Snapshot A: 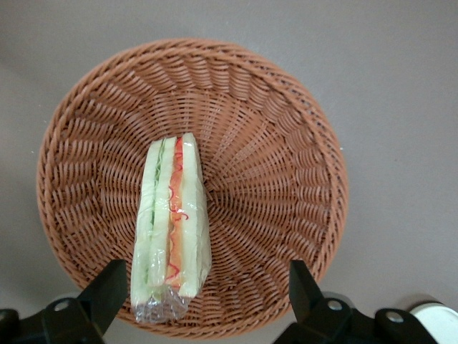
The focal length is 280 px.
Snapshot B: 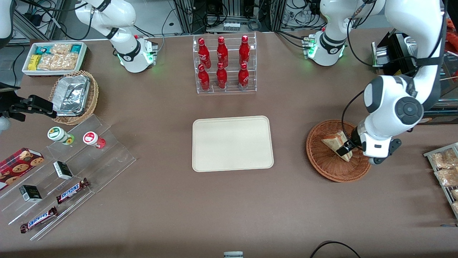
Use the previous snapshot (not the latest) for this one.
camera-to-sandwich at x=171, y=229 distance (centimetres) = 21.8
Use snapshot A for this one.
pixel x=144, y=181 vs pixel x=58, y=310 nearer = pixel x=58, y=310
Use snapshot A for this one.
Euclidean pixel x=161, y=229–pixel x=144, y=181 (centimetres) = 5.2
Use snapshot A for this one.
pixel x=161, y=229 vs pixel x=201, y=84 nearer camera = pixel x=161, y=229
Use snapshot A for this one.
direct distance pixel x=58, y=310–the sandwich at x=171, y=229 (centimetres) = 11.9
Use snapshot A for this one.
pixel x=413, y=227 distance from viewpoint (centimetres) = 31.6
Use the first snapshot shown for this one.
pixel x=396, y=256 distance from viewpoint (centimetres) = 32.3
